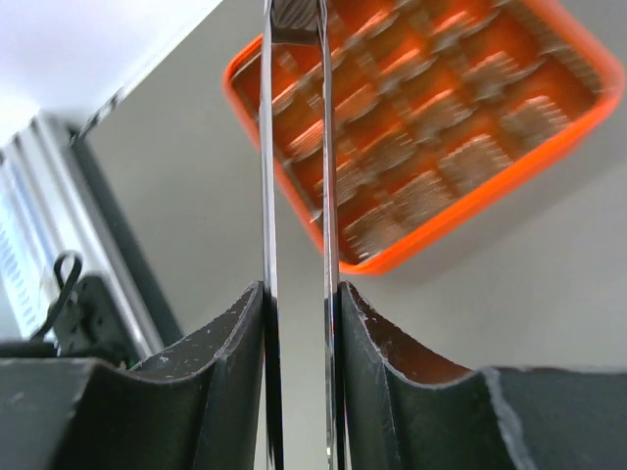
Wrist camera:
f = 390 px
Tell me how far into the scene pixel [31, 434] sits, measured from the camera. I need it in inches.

Approximately 1.2 in.

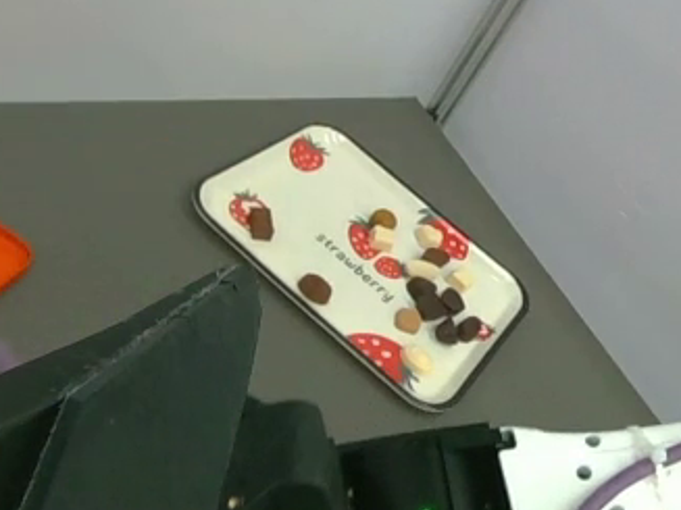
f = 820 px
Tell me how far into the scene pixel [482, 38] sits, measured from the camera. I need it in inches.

Approximately 44.6 in.

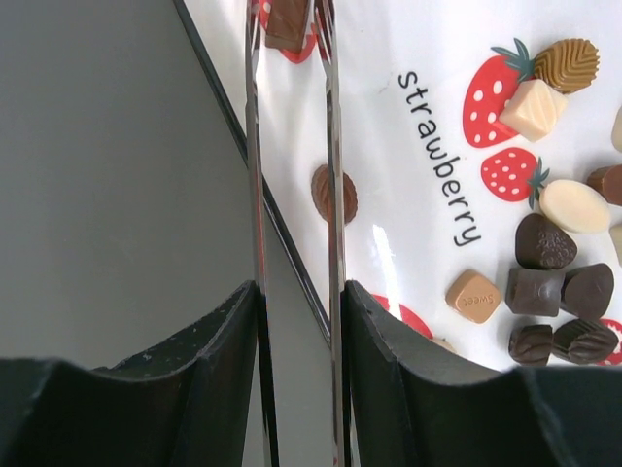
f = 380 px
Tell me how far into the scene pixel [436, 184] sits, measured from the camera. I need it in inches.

Approximately 8.8 in.

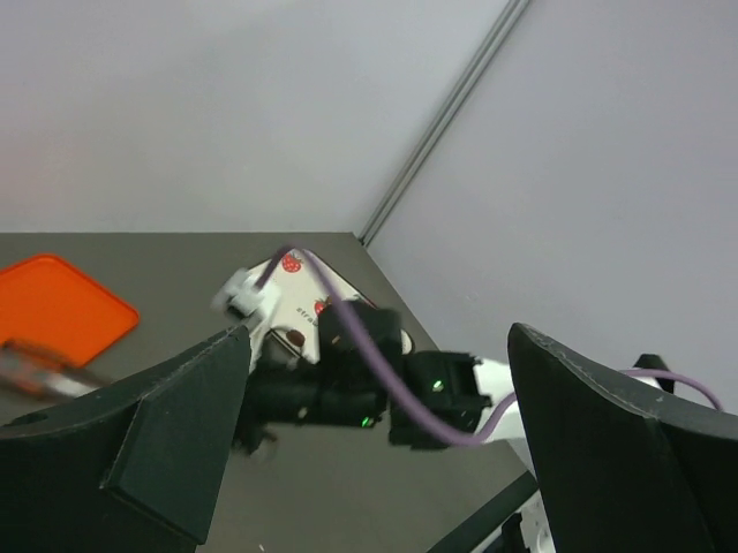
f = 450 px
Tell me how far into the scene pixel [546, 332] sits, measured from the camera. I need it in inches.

Approximately 35.9 in.

